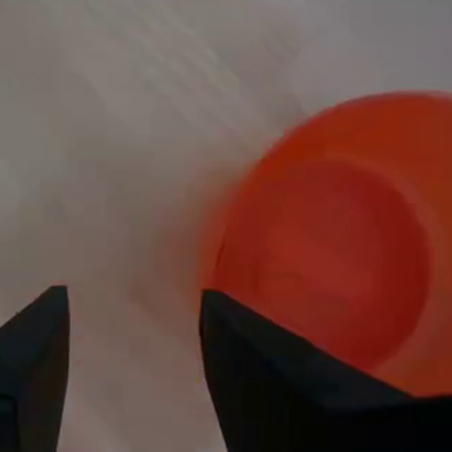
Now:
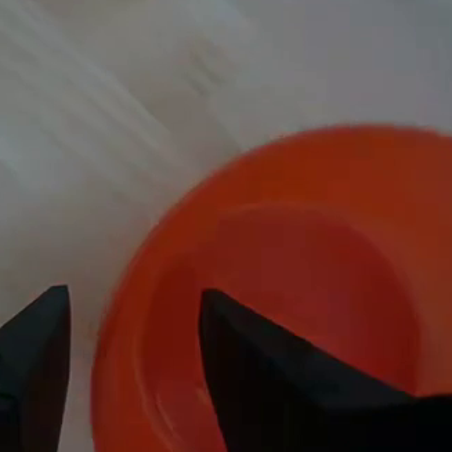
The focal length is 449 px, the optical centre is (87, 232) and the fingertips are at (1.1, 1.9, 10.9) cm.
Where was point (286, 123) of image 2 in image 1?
[345, 90]
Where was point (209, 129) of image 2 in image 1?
[281, 90]
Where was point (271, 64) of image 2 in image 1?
[334, 40]
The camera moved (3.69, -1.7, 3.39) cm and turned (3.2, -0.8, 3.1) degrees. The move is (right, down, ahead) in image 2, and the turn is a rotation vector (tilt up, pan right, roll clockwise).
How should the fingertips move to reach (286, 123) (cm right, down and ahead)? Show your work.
Same point in image 1: (345, 90)
Lens distortion: small
Without the rotation = (345, 90) rotated by (-3.2, 0.8, -3.1) degrees = (342, 102)
Disparity in x = 342 - 286 = 56 px
Pixels from centre = 342 - 87 = 255 px
Depth = (focal length · move right - pixels from centre · move ahead) / disparity = (449 · 3.69 - 255 · 3.39) / 56 = (1656.81 - 864.45) / 56 = 792.36 / 56 = 14.1 cm
Right of the camera = (x - centre x) · depth / focal length = (286 - 87) · 14.1 / 449 = 6.2 cm
Down from the camera = (y - centre y) · depth / focal length = (123 - 232) · 14.1 / 449 = -3.4 cm
From the fingertips = (right, down, depth) - fingertips = (6.2, -3.4, 14.1) - (1.1, 1.9, 10.9) = (5.1, -5.3, 3.2) cm
Would closing now pinch that exact spot? no
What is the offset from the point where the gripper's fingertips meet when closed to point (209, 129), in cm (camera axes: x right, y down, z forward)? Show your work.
Same point in image 1: (281, 90)
Lens distortion: small
Without the rotation = (281, 90) rotated by (-3.2, 0.8, -3.1) degrees = (278, 106)
Disparity in x = 278 - 209 = 69 px
Pixels from centre = 278 - 87 = 191 px
Depth = (focal length · move right - pixels from centre · move ahead) / disparity = (449 · 3.69 - 191 · 3.39) / 69 = (1656.81 - 647.49) / 69 = 1009.32 / 69 = 14.6 cm
Right of the camera = (x - centre x) · depth / focal length = (209 - 87) · 14.6 / 449 = 4.0 cm
Down from the camera = (y - centre y) · depth / focal length = (129 - 232) · 14.6 / 449 = -3.3 cm
From the fingertips = (right, down, depth) - fingertips = (4.0, -3.3, 14.6) - (1.1, 1.9, 10.9) = (2.9, -5.2, 3.7) cm
Would closing now pinch that exact spot? no
